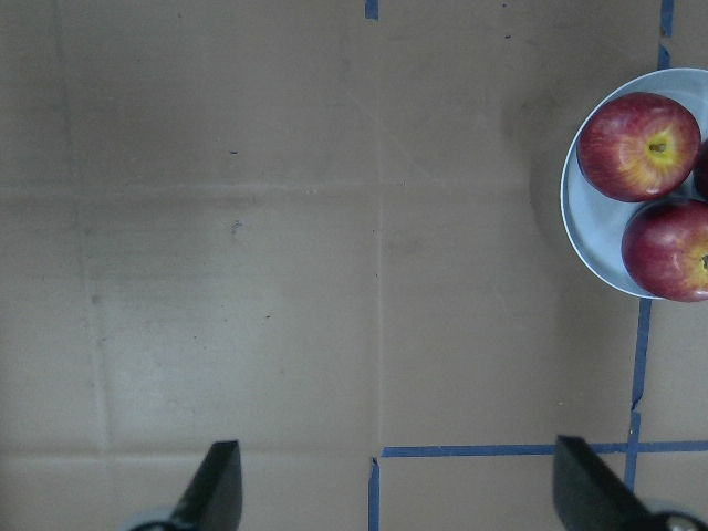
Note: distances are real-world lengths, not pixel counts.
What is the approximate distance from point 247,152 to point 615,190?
28.7 centimetres

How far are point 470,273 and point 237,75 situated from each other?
25.3 centimetres

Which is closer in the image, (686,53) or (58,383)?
(686,53)

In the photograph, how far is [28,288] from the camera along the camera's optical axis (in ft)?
1.445

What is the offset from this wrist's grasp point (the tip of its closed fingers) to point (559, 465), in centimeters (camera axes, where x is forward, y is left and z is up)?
(-1.9, -4.4, 0.3)

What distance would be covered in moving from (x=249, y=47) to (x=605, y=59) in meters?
0.286

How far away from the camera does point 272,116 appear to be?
41.8 centimetres

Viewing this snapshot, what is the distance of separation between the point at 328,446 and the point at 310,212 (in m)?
0.213

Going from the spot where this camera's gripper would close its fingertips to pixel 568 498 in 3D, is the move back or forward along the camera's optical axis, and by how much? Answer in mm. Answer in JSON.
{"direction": "back", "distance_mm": 25}

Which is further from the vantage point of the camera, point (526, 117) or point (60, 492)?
point (60, 492)

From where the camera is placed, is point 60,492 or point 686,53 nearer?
point 686,53

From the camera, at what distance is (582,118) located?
1.382 feet

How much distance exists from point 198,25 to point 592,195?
346 mm

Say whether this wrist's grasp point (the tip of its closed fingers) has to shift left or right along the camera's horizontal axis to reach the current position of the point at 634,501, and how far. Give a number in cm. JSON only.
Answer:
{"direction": "right", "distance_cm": 4.9}

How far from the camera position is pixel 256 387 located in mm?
459

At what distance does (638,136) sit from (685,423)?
0.281 m

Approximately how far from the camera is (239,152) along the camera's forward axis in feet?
1.386

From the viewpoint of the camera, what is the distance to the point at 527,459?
1.554ft

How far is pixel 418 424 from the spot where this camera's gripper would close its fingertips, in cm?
32.1

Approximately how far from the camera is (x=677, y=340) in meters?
0.455

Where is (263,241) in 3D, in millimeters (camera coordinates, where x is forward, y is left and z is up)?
(436, 78, 22)

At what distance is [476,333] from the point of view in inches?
17.80

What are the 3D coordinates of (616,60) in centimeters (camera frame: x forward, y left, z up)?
(41.3, -21.1, 16.7)

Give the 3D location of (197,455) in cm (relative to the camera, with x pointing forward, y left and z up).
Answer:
(46.9, 14.4, -17.2)

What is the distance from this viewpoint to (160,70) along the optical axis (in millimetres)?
410
